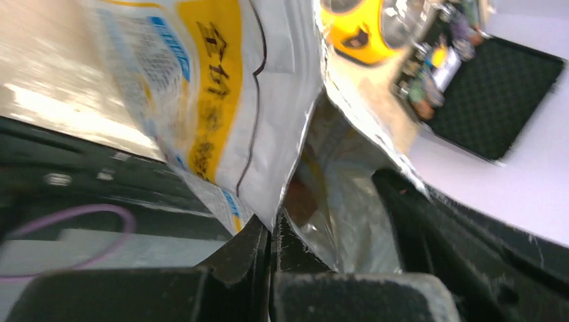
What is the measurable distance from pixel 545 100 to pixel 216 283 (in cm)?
95.4

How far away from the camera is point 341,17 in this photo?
0.414 m

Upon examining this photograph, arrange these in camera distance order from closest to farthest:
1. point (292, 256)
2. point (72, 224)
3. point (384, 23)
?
point (292, 256), point (72, 224), point (384, 23)

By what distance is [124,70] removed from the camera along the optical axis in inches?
10.96

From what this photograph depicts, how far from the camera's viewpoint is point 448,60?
0.737 m

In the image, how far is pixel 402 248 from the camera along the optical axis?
0.546ft

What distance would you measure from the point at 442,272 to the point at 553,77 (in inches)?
33.51

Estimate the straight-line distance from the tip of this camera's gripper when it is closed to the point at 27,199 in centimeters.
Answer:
18.7

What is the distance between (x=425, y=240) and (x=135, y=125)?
0.328 metres

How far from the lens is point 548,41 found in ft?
2.545

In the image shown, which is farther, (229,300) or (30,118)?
(30,118)

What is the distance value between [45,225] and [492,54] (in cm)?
100.3

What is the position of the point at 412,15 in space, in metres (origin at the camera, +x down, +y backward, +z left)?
(-0.278, -0.534, -0.232)

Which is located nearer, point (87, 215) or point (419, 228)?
point (419, 228)

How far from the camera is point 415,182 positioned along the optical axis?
153 millimetres

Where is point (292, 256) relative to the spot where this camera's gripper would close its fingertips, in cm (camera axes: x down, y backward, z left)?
(0.3, 6.5, -0.9)

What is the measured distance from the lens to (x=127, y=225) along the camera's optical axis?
1.271 ft

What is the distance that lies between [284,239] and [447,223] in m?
0.091

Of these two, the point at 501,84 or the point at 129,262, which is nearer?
the point at 129,262

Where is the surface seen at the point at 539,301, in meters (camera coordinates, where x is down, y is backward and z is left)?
(0.055, -0.113, -0.100)

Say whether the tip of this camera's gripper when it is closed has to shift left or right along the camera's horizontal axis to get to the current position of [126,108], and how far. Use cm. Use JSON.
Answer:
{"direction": "left", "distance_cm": 17.6}

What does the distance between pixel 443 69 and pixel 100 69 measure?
2.483 ft

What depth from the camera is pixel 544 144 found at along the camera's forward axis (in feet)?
2.341

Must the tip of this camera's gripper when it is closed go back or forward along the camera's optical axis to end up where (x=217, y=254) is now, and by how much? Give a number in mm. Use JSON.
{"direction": "back", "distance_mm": 63}

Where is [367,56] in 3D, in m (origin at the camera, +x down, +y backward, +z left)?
(-0.191, -0.510, -0.139)

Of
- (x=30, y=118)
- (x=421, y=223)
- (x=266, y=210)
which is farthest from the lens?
(x=30, y=118)

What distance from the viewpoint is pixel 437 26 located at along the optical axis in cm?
63.3
